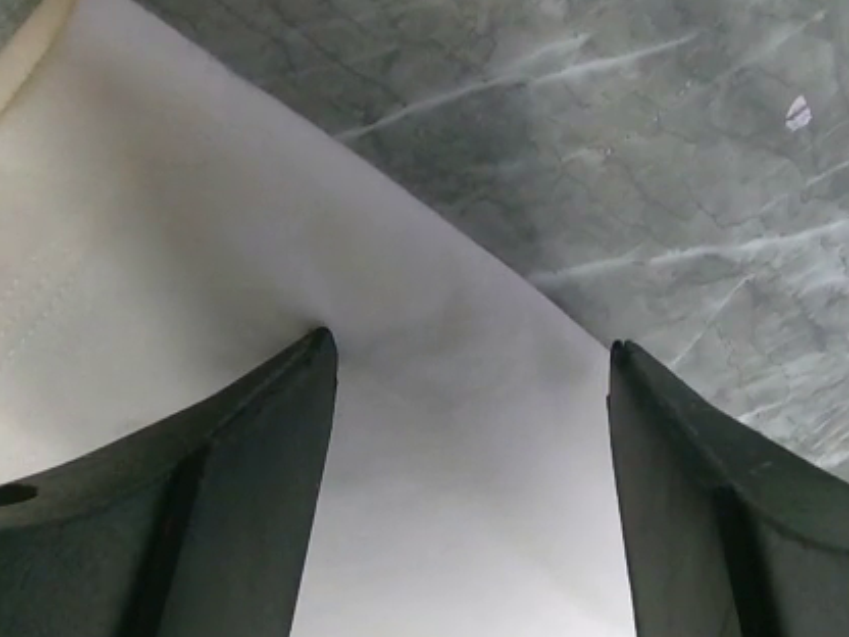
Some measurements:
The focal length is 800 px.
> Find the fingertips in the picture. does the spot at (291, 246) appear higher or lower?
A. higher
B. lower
A
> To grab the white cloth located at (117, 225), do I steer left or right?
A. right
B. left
B
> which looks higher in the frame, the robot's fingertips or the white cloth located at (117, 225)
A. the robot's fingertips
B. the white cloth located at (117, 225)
B
